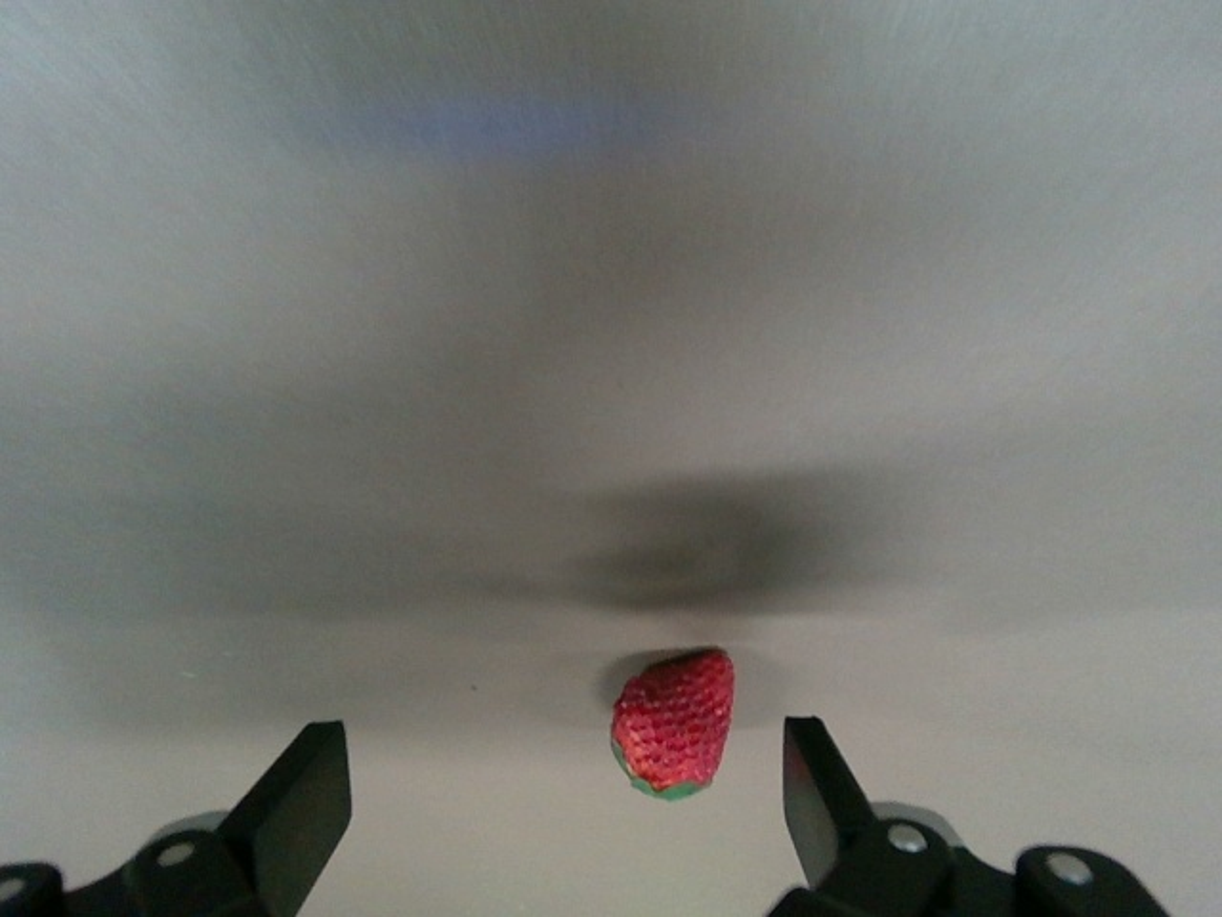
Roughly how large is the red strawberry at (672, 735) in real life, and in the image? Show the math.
Real size ≈ 3.4 cm
Endpoints: (672, 660), (672, 797)
Size in the image = 797 − 660 = 137 px
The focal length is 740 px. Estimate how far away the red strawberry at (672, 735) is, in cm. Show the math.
Distance = focal length × real size ÷ size in the image = 740 × 3.4 ÷ 137 = 18.4 cm
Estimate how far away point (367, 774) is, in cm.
24.8
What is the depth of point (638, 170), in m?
0.13
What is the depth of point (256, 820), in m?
0.11
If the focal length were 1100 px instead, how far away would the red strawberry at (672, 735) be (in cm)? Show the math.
Distance = focal length × real size ÷ size in the image = 1100 × 3.4 ÷ 137 = 27.3 cm
